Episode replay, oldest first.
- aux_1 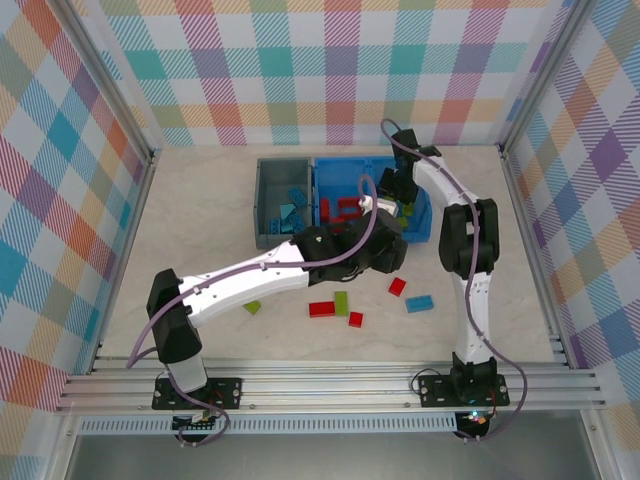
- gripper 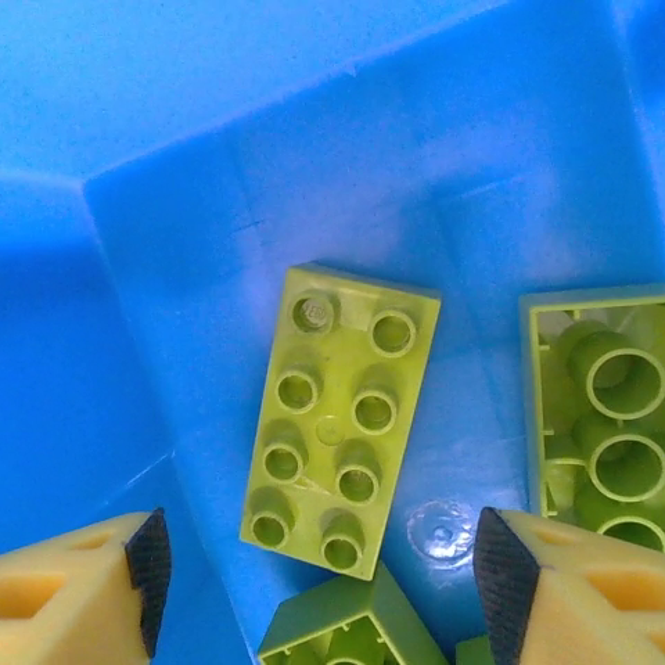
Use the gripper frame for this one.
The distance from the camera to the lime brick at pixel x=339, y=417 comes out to 11.1 cm.
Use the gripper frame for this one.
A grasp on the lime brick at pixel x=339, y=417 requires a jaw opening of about 3.1 cm.
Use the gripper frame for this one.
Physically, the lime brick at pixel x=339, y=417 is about 6.3 cm in length.
